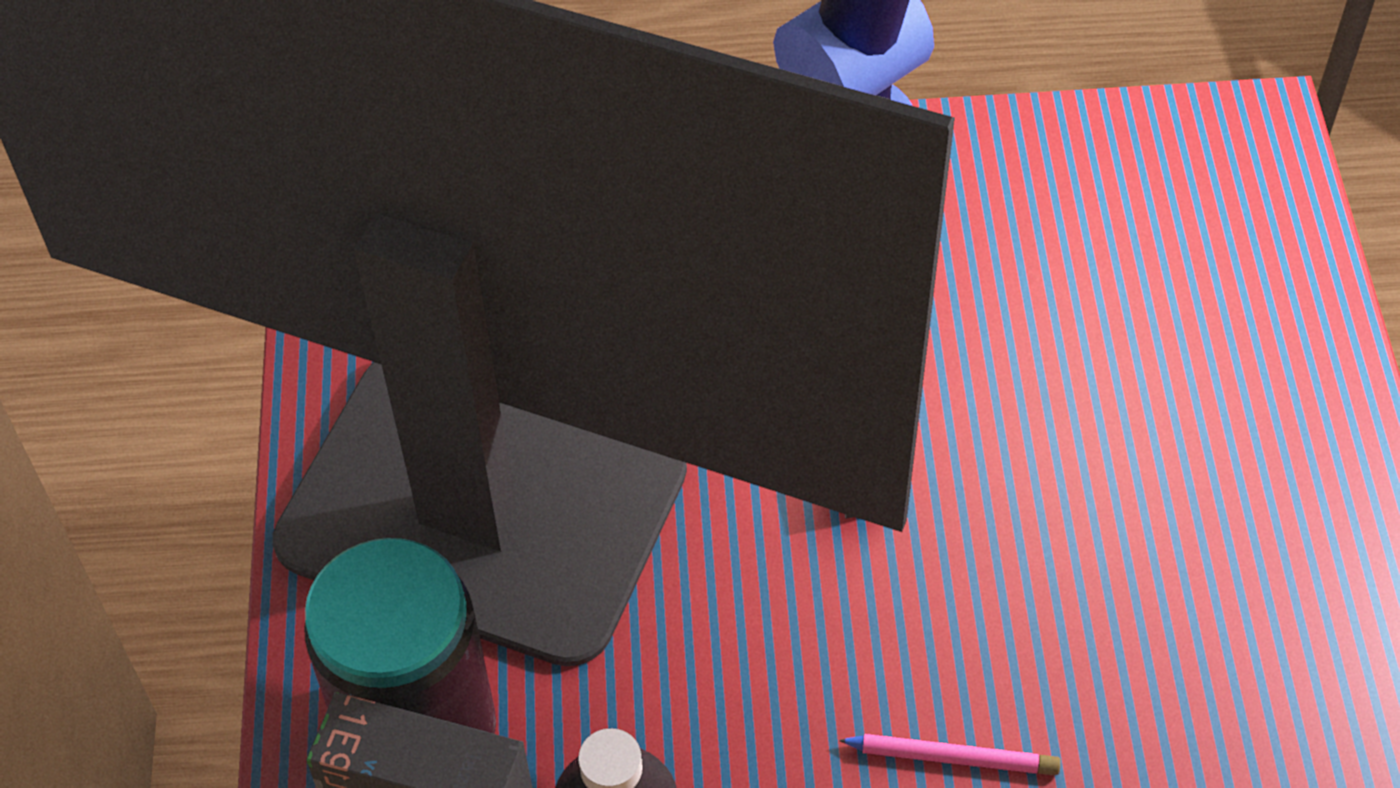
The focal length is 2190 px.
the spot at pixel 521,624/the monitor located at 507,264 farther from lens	the spot at pixel 521,624
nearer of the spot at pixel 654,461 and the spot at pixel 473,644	the spot at pixel 473,644
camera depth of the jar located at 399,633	1129 mm
